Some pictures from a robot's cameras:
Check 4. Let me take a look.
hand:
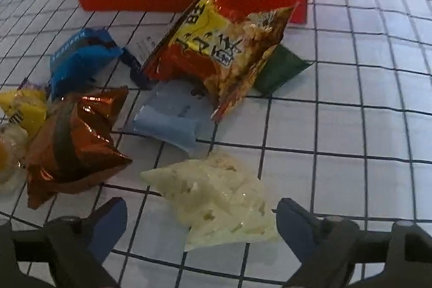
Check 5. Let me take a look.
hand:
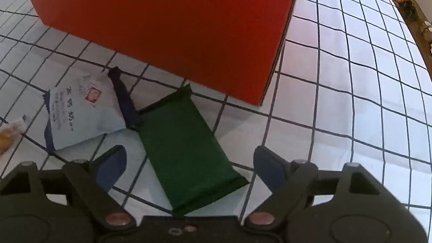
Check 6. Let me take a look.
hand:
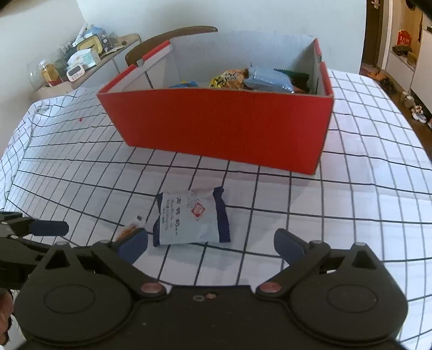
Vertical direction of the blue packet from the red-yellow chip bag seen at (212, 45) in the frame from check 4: down
